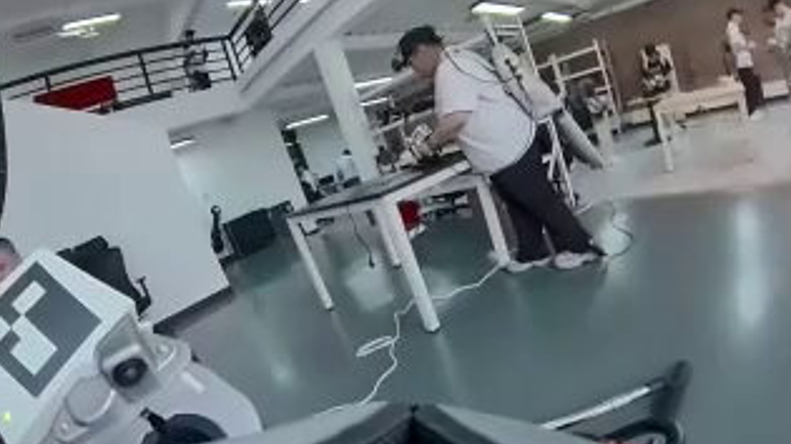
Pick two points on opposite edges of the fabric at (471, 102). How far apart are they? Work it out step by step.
Actual size ≈ 59.3 cm
Opposite edges: (440, 64), (516, 157)
Size in the image = √((516 − 440)² + (157 − 64)²) = 120 px
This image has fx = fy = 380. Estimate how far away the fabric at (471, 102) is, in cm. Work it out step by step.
Distance from the camera = focal length × actual size ÷ size in the image = 380 × 59.3 ÷ 120 = 187.8 cm
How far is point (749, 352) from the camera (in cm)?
89.9
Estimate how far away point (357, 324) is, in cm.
208.5
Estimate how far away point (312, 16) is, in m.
3.548
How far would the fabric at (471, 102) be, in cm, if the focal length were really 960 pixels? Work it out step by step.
Distance from the camera = focal length × actual size ÷ size in the image = 960 × 59.3 ÷ 120 = 474.4 cm
